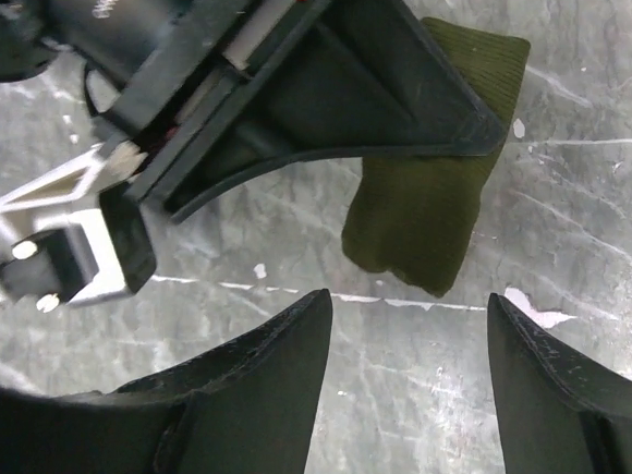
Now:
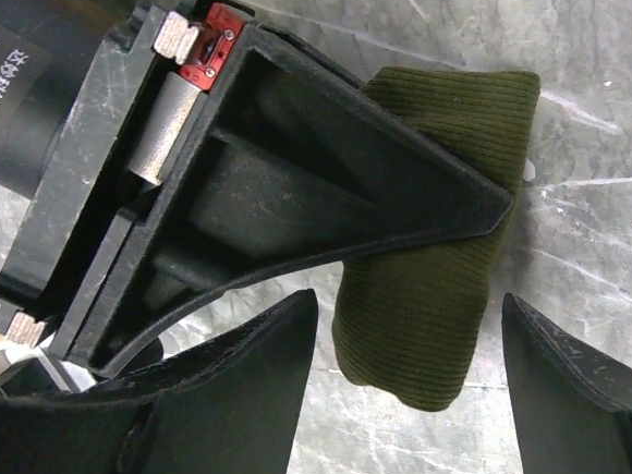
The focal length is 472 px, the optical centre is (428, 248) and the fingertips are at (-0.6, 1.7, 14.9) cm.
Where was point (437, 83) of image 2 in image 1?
[463, 35]
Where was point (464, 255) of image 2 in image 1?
[467, 171]
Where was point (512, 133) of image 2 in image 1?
[512, 81]
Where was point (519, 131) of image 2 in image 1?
[516, 81]
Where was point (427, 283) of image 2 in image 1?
[435, 188]
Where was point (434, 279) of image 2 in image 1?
[441, 185]
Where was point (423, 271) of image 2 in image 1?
[434, 178]
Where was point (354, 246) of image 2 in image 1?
[389, 147]
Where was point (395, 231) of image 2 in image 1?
[420, 140]
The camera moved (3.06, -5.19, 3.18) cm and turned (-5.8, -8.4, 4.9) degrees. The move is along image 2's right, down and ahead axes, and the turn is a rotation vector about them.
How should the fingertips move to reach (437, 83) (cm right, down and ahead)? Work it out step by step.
Match in image 1: (463, 35)
Lens distortion: small
Without the rotation = (463, 35) rotated by (5.8, 8.4, -4.9) degrees = (516, -36)
Disparity in y = -36 - 83 = -119 px
Pixels from centre = -36 - 248 = -284 px
Depth = (focal length × move down - pixels from centre × move ahead) / disparity = (472 × (-5.19) - (-284) × 3.18) / (-119) = (-2449.68 - (-903.12)) / (-119) = -1546.56 / (-119) = 13.0 cm
Right of the camera = (x - centre x) × depth / focal length = (437 - 428) × 13.0 / 472 = 0.2 cm
Down from the camera = (y - centre y) × depth / focal length = (83 - 248) × 13.0 / 472 = -4.5 cm
From the fingertips = (right, down, depth) - fingertips = (0.2, -4.5, 13.0) - (-0.6, 1.7, 14.9) = (0.8, -6.2, -1.9) cm
Would closing now pinch that exact spot? no
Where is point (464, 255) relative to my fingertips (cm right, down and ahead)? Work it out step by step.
Match in image 1: (467, 171)
Lens distortion: small
Without the rotation = (467, 171) rotated by (5.8, 8.4, -4.9) degrees = (531, 112)
Disparity in y = 112 - 255 = -143 px
Pixels from centre = 112 - 248 = -136 px
Depth = (focal length × move down - pixels from centre × move ahead) / disparity = (472 × (-5.19) - (-136) × 3.18) / (-143) = (-2449.68 - (-432.48)) / (-143) = -2017.2 / (-143) = 14.1 cm
Right of the camera = (x - centre x) × depth / focal length = (464 - 428) × 14.1 / 472 = 1.1 cm
Down from the camera = (y - centre y) × depth / focal length = (255 - 248) × 14.1 / 472 = 0.2 cm
From the fingertips = (right, down, depth) - fingertips = (1.1, 0.2, 14.1) - (-0.6, 1.7, 14.9) = (1.7, -1.5, -0.8) cm
Would closing now pinch that exact spot? maybe
